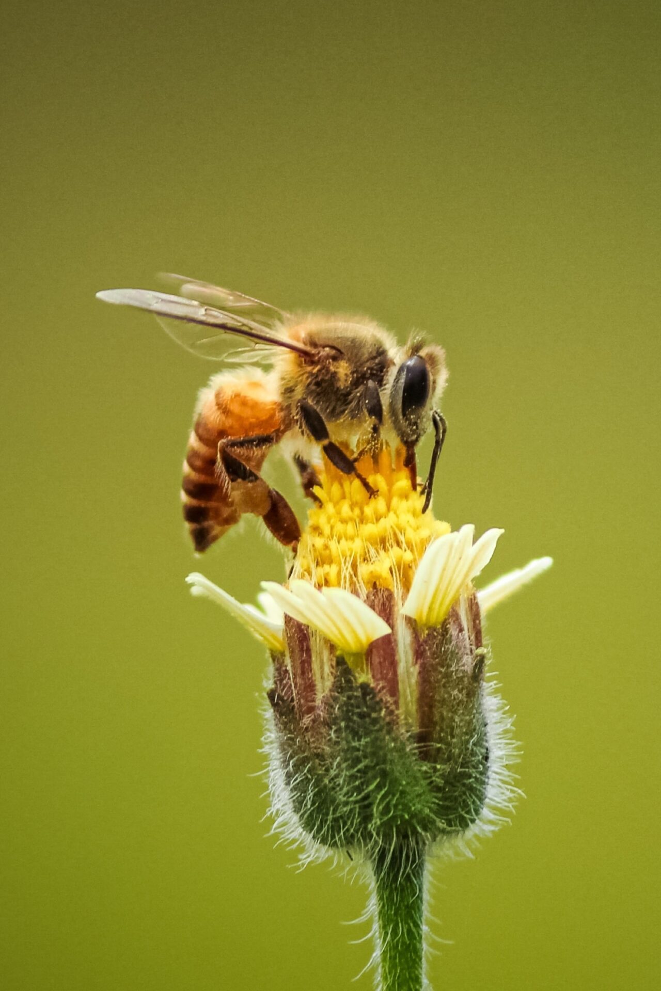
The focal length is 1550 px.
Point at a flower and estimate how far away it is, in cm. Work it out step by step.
Pixel: (381, 672)
Edge pixels: (367, 458), (391, 844)
Size in the image = √((391 - 367)² + (844 - 458)²) = 387 px
Real size ≈ 1.3 cm
Distance from the camera = focal length × real size / size in the image = 1550 × 1.3 / 387 = 5.2 cm
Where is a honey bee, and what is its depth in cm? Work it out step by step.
Pixel: (287, 400)
Edge pixels: (97, 297), (439, 412)
Size in the image = √((439 - 97)² + (412 - 297)²) = 361 px
Real size ≈ 1.4 cm
Distance from the camera = focal length × real size / size in the image = 1550 × 1.4 / 361 = 6.0 cm
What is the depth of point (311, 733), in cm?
5.2
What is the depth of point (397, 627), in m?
0.052
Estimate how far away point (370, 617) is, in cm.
5.1
